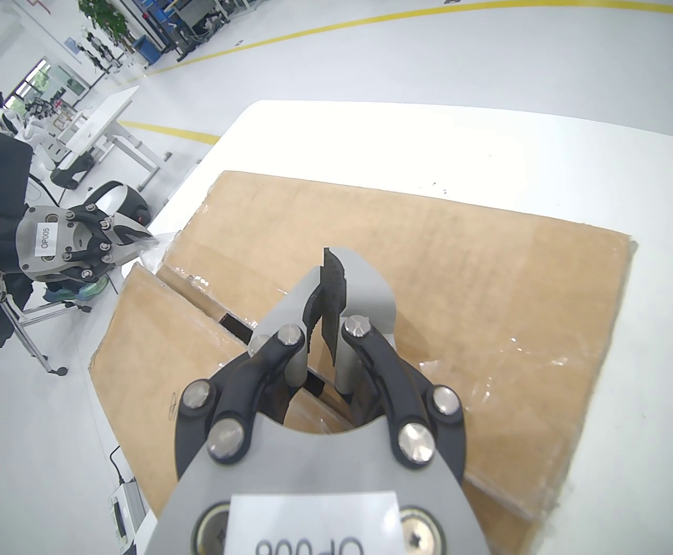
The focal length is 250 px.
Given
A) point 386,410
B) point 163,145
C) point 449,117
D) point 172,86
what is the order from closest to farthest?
point 386,410
point 449,117
point 163,145
point 172,86

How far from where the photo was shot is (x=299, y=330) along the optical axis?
0.281 ft

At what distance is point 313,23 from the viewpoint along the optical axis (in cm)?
238.1

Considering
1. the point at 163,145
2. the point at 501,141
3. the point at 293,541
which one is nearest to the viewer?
the point at 293,541

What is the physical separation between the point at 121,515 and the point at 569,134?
1.777 meters

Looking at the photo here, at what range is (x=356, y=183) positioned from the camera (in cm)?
40.1

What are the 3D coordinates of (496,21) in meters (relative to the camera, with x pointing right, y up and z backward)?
(1.007, 1.447, -1.314)

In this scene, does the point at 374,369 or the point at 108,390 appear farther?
the point at 108,390

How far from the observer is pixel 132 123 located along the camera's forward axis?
3488 millimetres

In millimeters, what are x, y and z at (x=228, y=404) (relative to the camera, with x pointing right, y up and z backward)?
(-25, -35, -64)

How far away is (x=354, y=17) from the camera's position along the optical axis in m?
2.068

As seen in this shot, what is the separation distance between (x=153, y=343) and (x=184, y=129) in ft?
9.948

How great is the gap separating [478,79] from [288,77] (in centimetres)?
154.0

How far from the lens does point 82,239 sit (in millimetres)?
254

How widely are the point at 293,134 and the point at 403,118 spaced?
0.237 metres

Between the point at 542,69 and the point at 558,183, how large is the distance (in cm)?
137.8

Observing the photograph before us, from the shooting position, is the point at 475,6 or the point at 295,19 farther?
the point at 295,19

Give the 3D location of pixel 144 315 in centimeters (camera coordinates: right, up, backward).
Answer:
(-15.0, -3.9, -20.5)

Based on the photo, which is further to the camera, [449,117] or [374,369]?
[449,117]

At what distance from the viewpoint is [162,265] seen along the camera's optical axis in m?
0.240

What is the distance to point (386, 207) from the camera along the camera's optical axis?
0.152 metres

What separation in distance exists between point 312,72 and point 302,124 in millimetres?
1864

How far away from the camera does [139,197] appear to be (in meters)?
1.873
